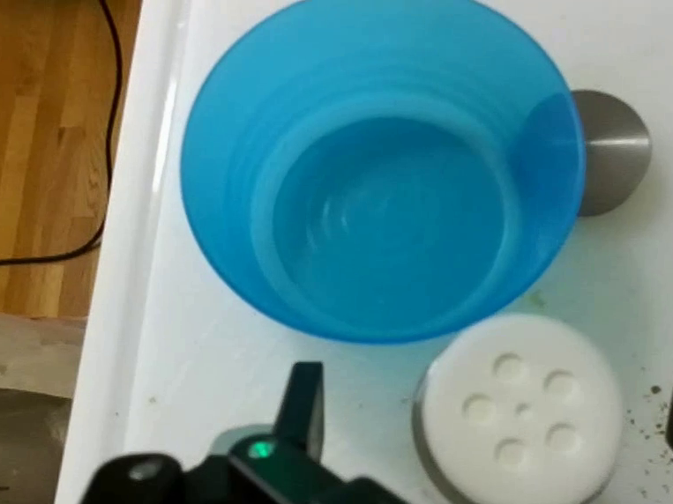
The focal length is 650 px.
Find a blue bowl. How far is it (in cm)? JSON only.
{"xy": [382, 152], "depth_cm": 23.8}
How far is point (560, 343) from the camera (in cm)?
12.7
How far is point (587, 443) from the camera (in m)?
0.121
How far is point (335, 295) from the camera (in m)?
0.225
